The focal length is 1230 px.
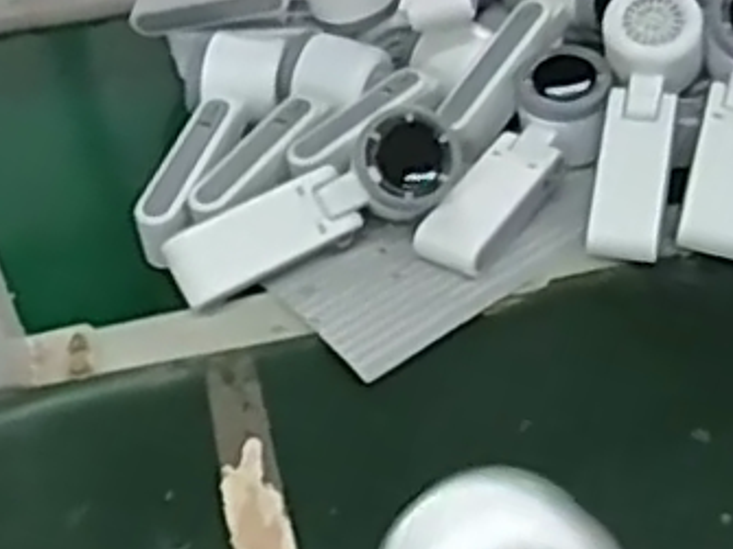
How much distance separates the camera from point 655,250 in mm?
668

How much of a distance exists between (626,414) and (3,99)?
826 mm

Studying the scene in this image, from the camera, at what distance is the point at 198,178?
0.691 m

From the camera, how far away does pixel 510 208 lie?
2.224 feet

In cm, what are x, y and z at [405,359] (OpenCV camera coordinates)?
(2.0, 4.3, 63.3)

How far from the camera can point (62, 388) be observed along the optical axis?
2.054 feet

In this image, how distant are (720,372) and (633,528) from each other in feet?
0.323

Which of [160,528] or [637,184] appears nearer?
[160,528]

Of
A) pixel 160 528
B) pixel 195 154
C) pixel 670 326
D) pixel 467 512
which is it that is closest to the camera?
pixel 467 512

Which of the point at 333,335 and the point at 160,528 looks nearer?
the point at 160,528

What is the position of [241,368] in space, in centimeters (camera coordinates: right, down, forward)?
(-6.1, 4.6, 63.5)

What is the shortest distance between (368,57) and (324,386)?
0.719 ft

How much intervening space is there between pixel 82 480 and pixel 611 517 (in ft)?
0.804

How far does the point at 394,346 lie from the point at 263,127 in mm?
161

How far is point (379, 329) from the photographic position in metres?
0.646

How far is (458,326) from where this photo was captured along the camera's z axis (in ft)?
2.113

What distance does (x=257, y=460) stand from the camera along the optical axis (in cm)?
59.9

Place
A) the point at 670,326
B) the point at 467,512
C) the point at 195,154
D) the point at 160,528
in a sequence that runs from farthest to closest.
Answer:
1. the point at 195,154
2. the point at 670,326
3. the point at 160,528
4. the point at 467,512

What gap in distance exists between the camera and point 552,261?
67.3 centimetres

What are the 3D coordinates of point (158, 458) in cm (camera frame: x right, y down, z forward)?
(-9.5, 8.5, 60.0)

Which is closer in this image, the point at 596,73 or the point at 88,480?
the point at 88,480

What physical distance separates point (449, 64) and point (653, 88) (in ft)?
0.430

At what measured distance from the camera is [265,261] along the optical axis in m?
0.670
